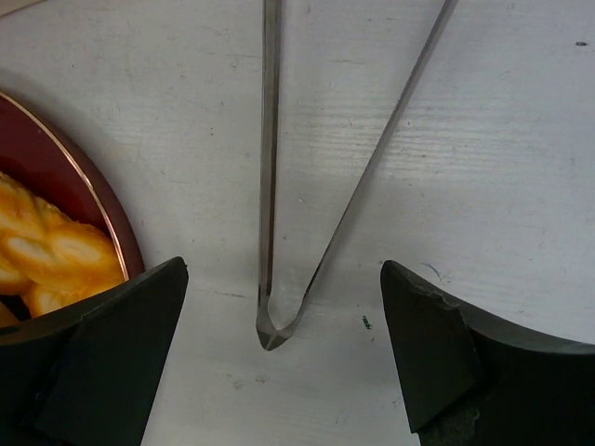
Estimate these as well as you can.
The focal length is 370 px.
(1) How far is the bread seen at (59, 260) from the end of the gripper fingers? Roughly is fine.
Solution: Around 14 cm
